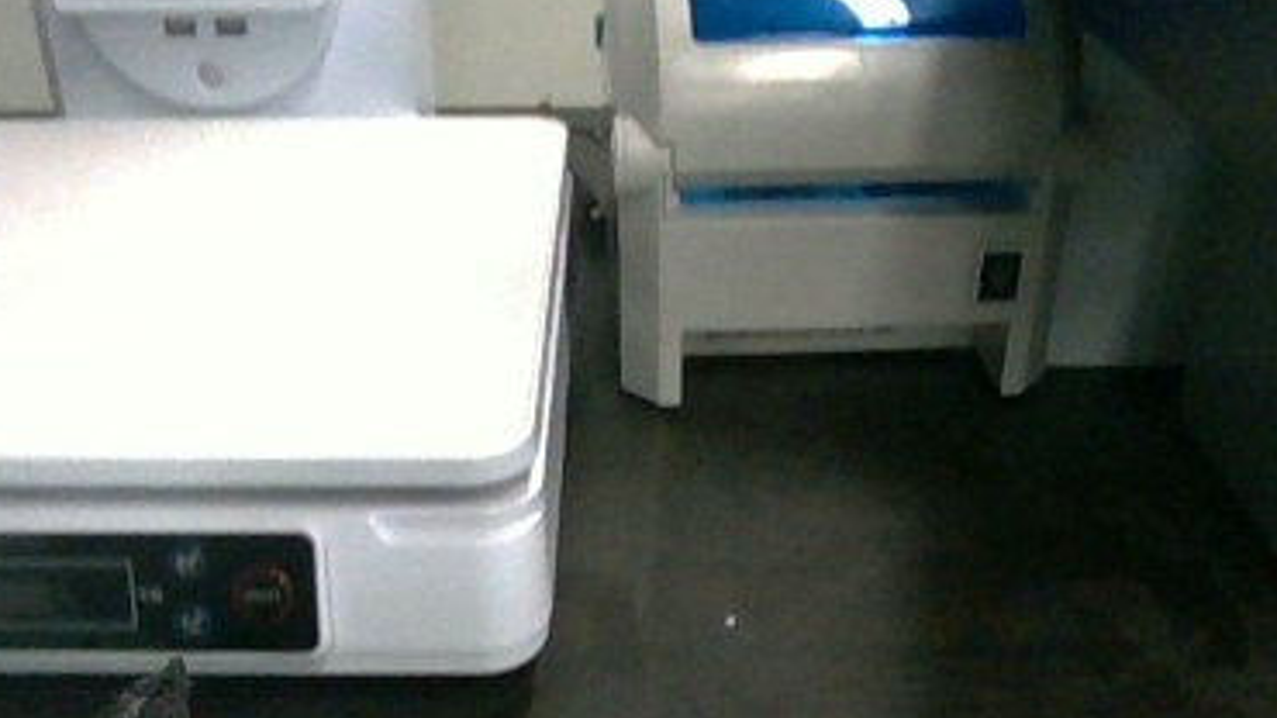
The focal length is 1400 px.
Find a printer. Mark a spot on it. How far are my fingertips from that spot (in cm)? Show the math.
Where the fingertips would meet: pixel (740, 715), depth ≈ 10.1 cm
Printer: pixel (836, 77), depth ≈ 49.7 cm
Ahead = object depth − fingertip depth = 49.7 − 10.1 = 39.6 cm
Right of the fingertips ≈ 6.9 cm
Down from the fingertips ≈ -13.7 cm
Total distance = √(ahead² + right² + down²) = √(39.6² + 6.9² + (-13.7)²) = 42.5 cm
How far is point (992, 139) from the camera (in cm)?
50.6
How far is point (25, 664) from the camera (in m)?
0.391
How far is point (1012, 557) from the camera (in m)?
0.478
